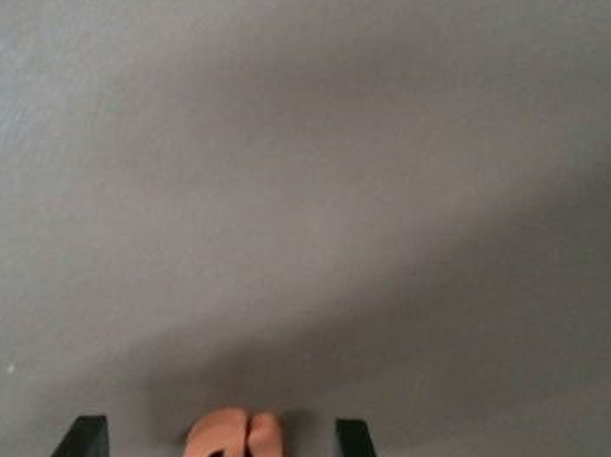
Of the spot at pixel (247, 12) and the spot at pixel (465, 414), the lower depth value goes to the spot at pixel (247, 12).
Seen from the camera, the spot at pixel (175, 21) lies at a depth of 15.1 cm.
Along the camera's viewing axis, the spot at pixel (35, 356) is 16.9 cm out.
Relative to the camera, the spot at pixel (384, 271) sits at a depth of 16.7 cm.
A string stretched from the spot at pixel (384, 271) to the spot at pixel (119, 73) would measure 7.9 cm.
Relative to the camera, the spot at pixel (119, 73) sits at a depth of 15.3 cm.
